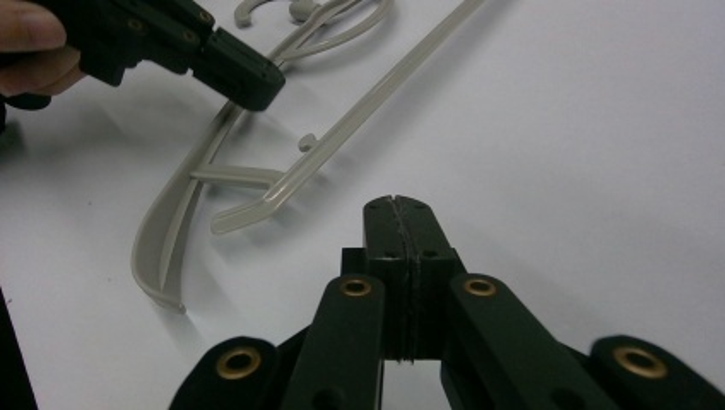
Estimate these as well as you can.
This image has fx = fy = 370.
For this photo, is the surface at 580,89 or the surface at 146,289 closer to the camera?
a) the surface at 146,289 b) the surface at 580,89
a

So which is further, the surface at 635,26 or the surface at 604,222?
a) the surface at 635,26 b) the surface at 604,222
a

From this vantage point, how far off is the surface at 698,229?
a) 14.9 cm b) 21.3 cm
a

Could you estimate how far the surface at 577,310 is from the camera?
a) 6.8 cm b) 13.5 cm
b

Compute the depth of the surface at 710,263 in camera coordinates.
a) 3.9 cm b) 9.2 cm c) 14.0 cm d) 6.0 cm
c

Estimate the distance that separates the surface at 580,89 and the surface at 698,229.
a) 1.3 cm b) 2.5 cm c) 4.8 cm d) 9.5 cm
d

